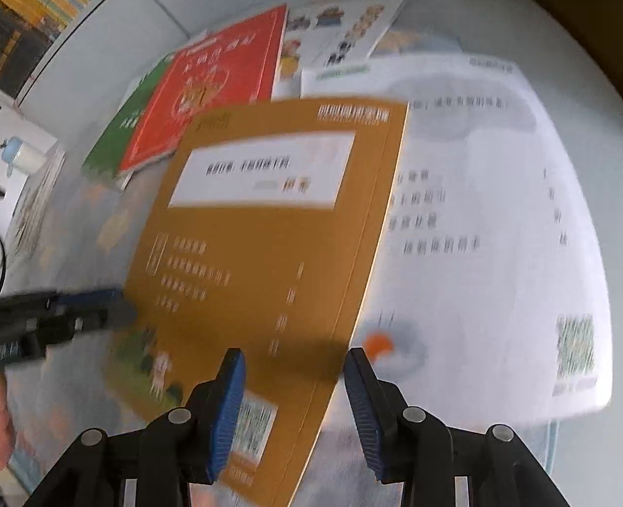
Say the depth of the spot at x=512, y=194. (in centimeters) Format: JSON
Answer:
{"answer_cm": 12.1}
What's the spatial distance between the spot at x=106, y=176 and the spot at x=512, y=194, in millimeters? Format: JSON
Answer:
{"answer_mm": 368}
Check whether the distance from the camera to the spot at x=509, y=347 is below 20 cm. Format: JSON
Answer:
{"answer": true}
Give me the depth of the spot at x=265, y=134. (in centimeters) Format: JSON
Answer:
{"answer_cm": 17.1}
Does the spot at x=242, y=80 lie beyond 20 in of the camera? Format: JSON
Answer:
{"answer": false}
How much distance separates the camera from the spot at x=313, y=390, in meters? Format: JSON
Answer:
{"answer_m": 0.116}
